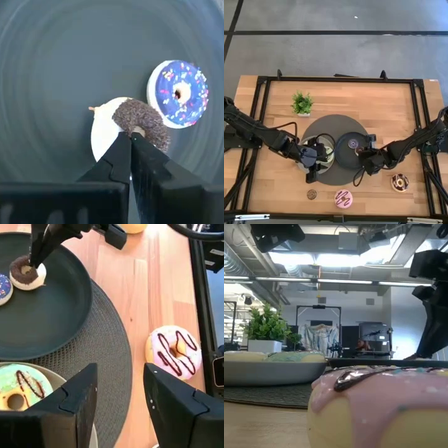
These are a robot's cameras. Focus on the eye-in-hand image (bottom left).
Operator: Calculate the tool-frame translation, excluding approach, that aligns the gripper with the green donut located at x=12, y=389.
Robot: Left by 101 millimetres and down by 68 millimetres.
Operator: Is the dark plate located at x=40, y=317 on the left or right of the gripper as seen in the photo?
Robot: Left.
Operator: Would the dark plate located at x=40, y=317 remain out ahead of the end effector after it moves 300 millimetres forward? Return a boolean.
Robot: False
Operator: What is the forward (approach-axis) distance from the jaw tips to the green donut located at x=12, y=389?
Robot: Approx. 85 millimetres.
